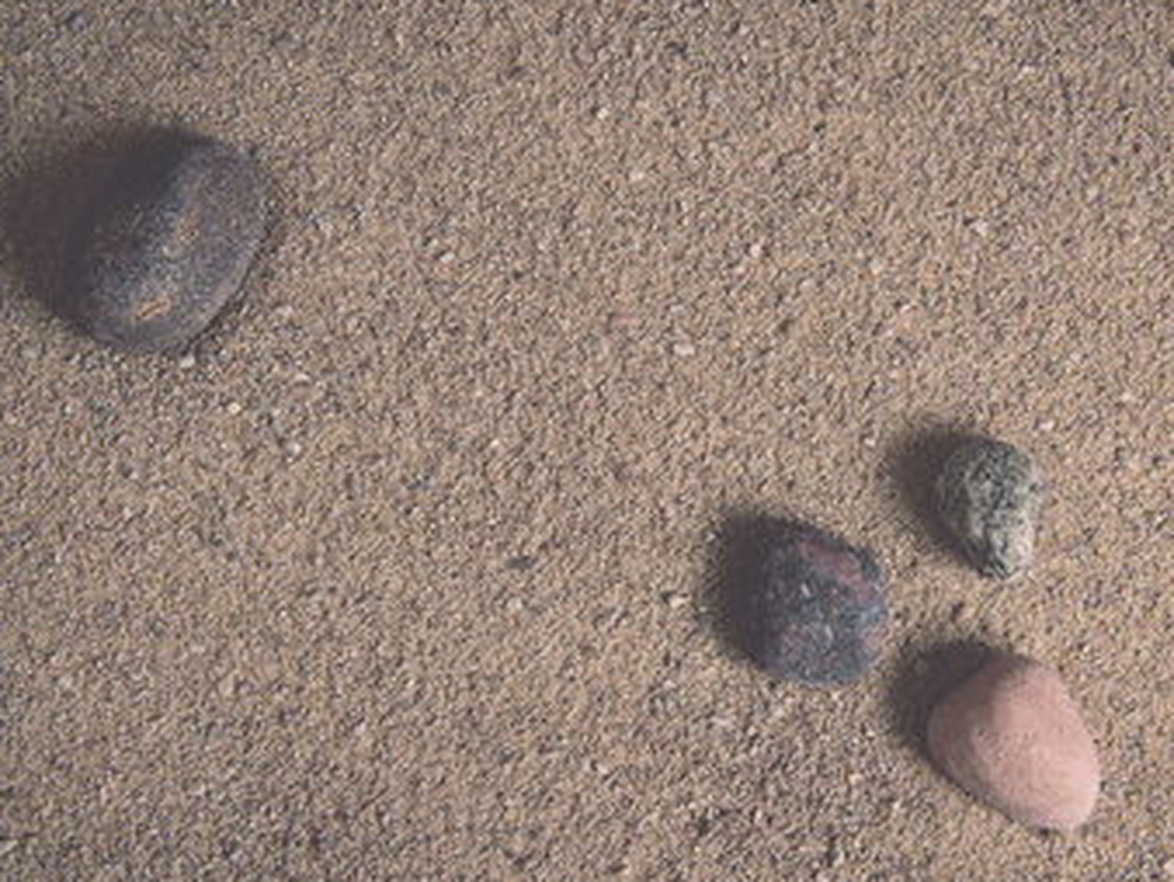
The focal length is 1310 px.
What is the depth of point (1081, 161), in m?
0.264
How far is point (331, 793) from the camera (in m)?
0.261
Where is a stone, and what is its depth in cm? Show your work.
Pixel: (164, 244)
Opposite edges: (98, 338), (234, 151)
Size in the image = √((234 − 98)² + (338 − 151)²) = 231 px
Real size ≈ 4.4 cm
Distance = focal length × real size / size in the image = 1310 × 4.4 / 231 = 25.0 cm
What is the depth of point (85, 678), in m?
0.262
